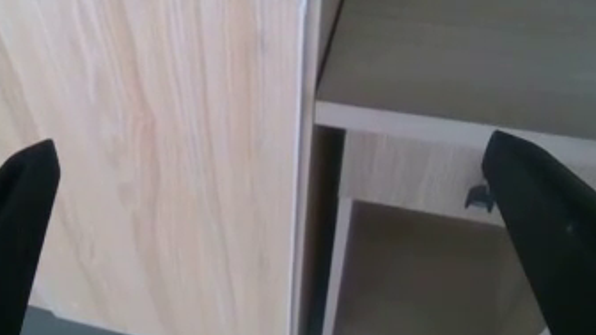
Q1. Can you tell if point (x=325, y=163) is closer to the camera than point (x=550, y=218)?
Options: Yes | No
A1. No

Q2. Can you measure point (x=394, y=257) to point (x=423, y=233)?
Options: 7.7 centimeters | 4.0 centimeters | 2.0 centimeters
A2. 7.7 centimeters

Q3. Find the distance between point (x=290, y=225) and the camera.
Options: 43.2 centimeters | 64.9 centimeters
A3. 64.9 centimeters

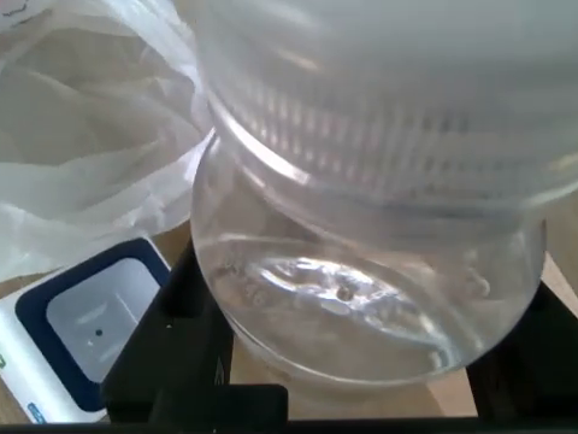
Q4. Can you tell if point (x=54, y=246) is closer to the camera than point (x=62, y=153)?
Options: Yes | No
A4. Yes

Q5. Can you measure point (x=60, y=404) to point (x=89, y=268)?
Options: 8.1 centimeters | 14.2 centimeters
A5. 8.1 centimeters

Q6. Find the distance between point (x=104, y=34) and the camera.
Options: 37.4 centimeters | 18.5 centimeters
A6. 37.4 centimeters

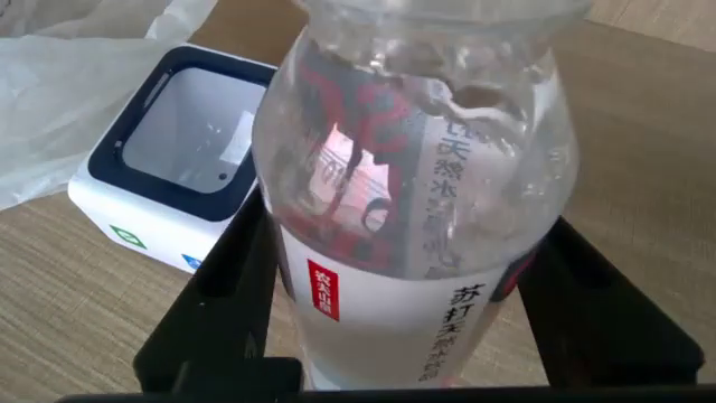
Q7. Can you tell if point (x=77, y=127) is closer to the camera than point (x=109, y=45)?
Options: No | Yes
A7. No

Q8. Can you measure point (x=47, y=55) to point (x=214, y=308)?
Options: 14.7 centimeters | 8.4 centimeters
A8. 14.7 centimeters

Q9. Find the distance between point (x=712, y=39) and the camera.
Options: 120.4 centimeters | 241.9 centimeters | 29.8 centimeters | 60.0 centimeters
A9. 29.8 centimeters

